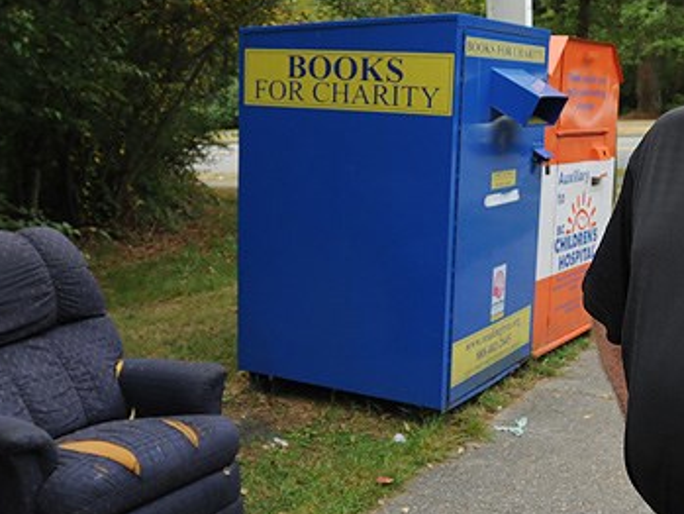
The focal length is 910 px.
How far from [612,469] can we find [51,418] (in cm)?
265

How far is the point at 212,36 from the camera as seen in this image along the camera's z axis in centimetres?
1025

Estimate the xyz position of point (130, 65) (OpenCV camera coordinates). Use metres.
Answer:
(-2.04, -1.85, 9.13)

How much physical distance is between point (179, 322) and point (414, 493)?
356 cm

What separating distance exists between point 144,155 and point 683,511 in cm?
1005

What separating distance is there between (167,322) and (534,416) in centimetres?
329

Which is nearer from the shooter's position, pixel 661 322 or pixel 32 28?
pixel 661 322

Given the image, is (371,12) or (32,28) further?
(371,12)

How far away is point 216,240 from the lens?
36.8ft

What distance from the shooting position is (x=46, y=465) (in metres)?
3.31

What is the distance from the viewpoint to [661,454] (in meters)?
1.65

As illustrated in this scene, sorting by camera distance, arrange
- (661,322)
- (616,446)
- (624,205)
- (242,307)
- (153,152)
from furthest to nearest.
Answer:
(153,152), (242,307), (616,446), (624,205), (661,322)

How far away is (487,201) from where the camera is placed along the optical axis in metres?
5.20

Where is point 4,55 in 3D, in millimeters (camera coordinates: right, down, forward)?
(-2490, -1493, 7091)

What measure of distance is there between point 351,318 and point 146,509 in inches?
81.5

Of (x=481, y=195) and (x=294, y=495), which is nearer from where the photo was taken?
(x=294, y=495)

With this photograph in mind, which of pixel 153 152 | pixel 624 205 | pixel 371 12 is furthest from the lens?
pixel 153 152

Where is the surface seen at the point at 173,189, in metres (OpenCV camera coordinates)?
(-2.15, -0.87, 12.04)

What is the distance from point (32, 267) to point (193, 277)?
5.10 metres

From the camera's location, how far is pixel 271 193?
5464mm

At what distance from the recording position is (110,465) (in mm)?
3359

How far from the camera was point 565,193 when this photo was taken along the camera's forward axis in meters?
6.40

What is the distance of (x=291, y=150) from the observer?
17.5 ft
